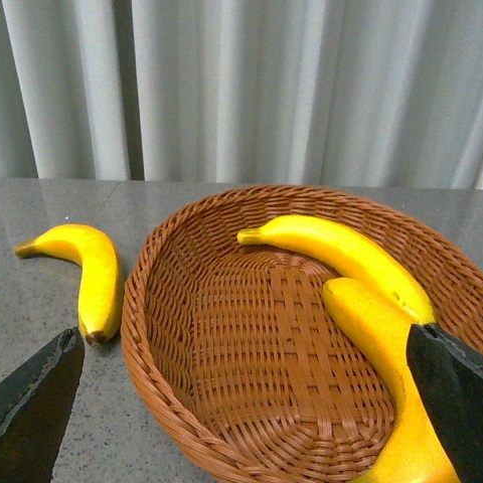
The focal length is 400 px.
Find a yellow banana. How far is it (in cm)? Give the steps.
Location: (331, 242)
Endpoints: (266, 223), (425, 293)
Size in pixels = √((425 - 266)² + (293 - 223)²) = 174 px
True size ≈ 15.8 cm
Depth = focal length · true size / size in pixels = 400 · 15.8 / 174 = 36.3 cm
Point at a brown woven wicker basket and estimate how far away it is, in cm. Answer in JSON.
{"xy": [242, 364], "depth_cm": 29.0}
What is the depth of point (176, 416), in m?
0.186
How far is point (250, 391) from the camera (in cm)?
27.1
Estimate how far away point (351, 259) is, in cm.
35.2
